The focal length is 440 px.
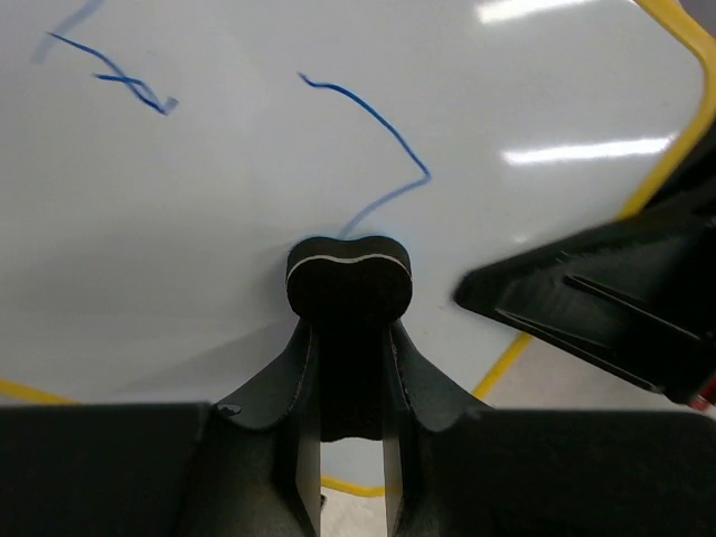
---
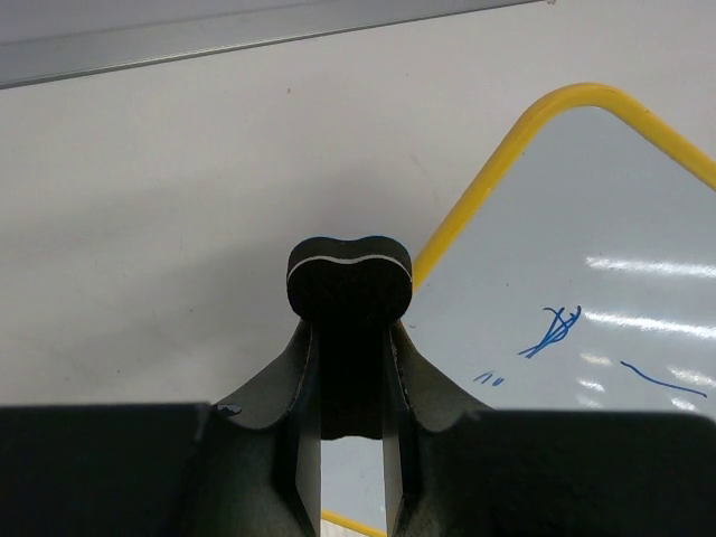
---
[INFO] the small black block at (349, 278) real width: 3.7 cm
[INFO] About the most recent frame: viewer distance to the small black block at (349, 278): 12.9 cm
